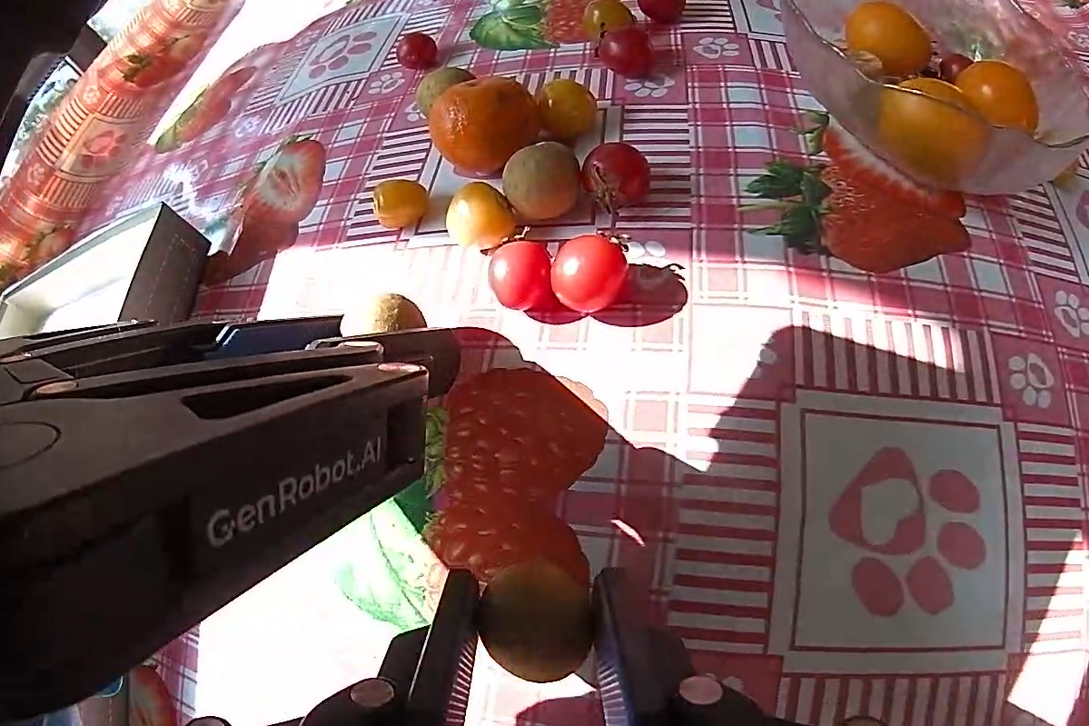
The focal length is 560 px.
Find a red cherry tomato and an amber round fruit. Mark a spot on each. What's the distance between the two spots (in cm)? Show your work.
Red cherry tomato: pixel (589, 274), depth ≈ 14.5 cm
Amber round fruit: pixel (533, 619), depth ≈ 11.0 cm
Gap in the image plane ≈ 8.3 cm
Depth gap = 14.5 − 11.0 = 3.5 cm
Straight-line distance = √(gap in the image plane² + depth gap²) = √(8.3² + 3.5²) = 9.0 cm
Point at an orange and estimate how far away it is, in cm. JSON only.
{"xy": [488, 118], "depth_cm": 16.4}
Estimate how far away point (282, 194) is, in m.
0.219
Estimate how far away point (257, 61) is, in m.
0.291
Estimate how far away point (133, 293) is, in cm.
17.7
